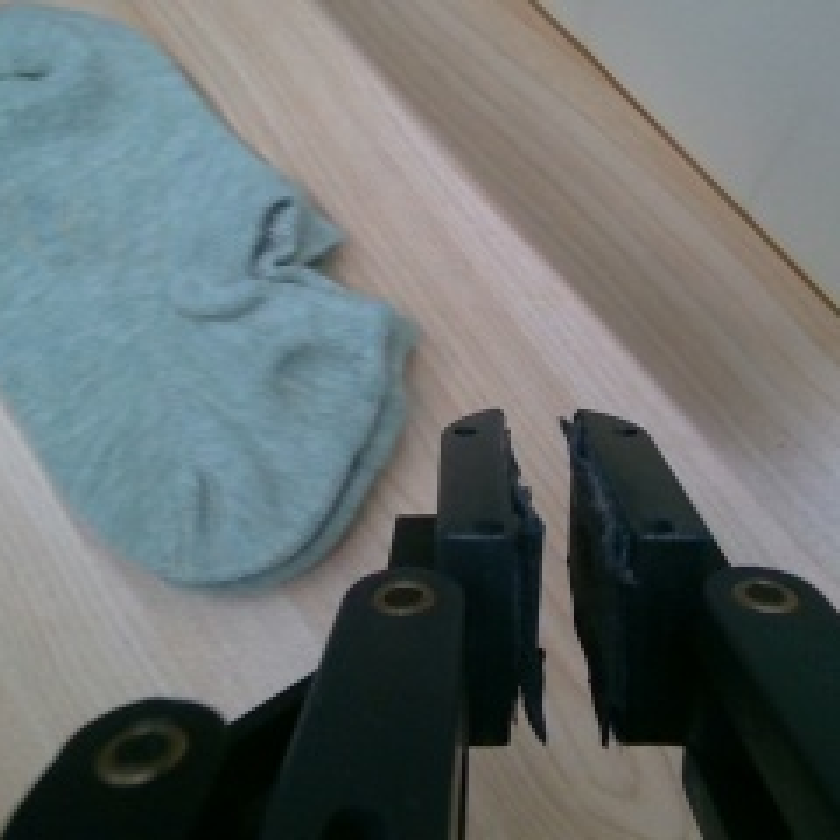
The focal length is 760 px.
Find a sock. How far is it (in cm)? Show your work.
Location: (194, 365)
Edge pixels: (5, 394), (281, 179)
Apparent size = √((281 − 5)² + (394 − 179)²) = 350 px
Real size ≈ 8.4 cm
Depth = focal length × real size ÷ apparent size = 760 × 8.4 ÷ 350 = 18.2 cm
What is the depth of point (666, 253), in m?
0.180
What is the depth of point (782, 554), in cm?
16.3
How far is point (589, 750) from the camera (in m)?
0.156
